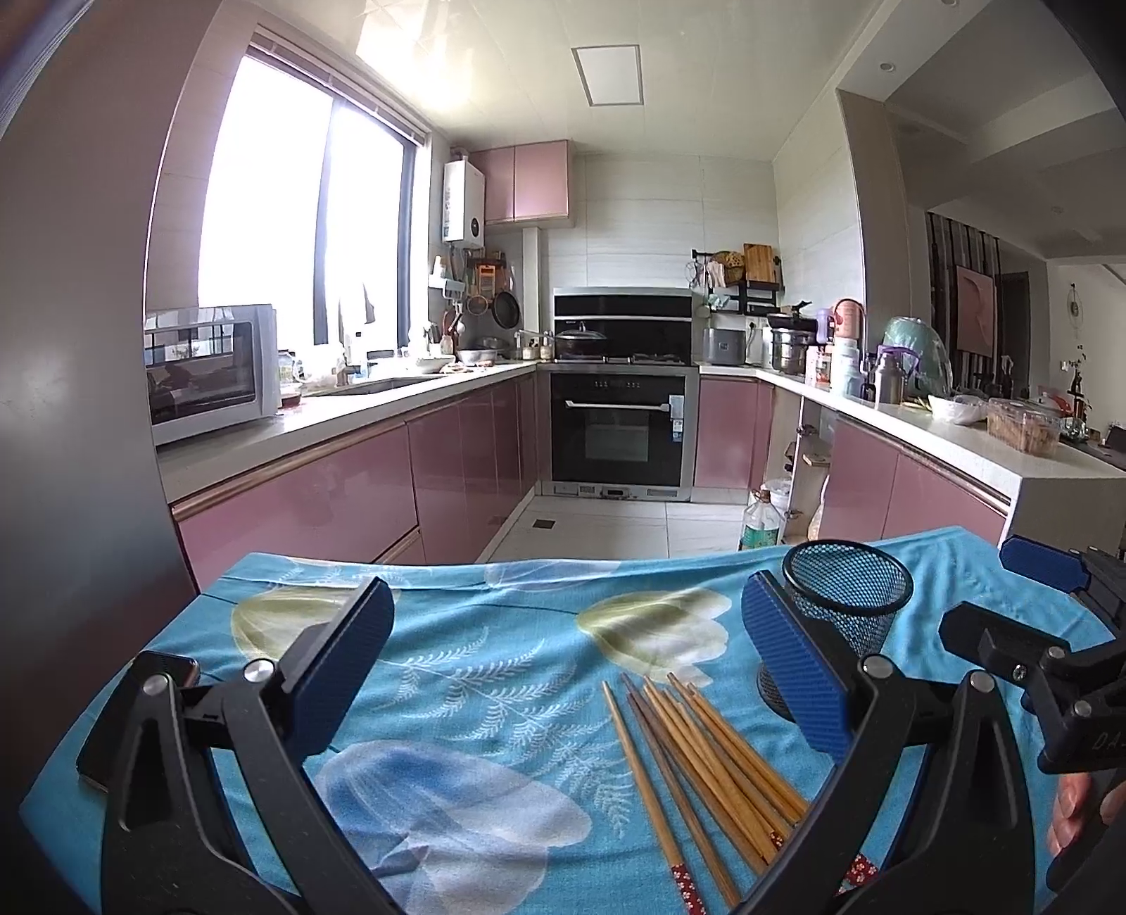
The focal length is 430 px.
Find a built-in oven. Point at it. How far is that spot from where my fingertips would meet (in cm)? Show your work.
Where the fingertips would meet: pixel (566, 567), depth ≈ 13.1 cm
Built-in oven: pixel (623, 424), depth ≈ 243.7 cm
Forward = object depth − fingertip depth = 243.7 − 13.1 = 230.6 cm
Right of the fingertips ≈ 32.3 cm
Down from the fingertips ≈ -20.7 cm
Distance = √(forward² + right² + down²) = √(230.6² + 32.3² + (-20.7)²) = 233.8 cm
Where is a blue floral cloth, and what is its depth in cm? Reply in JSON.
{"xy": [475, 773], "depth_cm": 19.0}
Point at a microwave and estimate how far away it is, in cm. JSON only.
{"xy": [209, 360], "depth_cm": 61.6}
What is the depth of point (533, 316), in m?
2.844
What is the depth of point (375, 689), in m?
0.246
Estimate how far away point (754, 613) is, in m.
0.104
